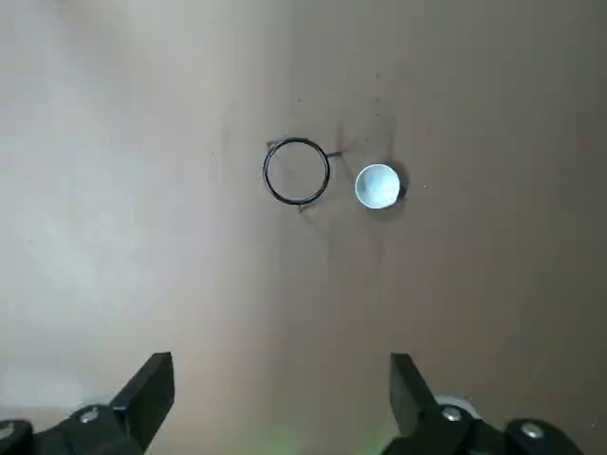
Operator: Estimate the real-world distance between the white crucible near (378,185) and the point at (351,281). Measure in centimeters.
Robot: roughly 16.1 cm
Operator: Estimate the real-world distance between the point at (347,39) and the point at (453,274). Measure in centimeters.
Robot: roughly 39.8 cm
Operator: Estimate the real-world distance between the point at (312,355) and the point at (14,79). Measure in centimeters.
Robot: roughly 64.7 cm
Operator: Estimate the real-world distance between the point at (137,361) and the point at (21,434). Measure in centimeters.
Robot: roughly 62.6 cm
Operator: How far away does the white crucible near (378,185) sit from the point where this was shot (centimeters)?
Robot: 56.3 cm or so.
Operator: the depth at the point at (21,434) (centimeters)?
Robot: Roughly 9.1 cm from the viewpoint.
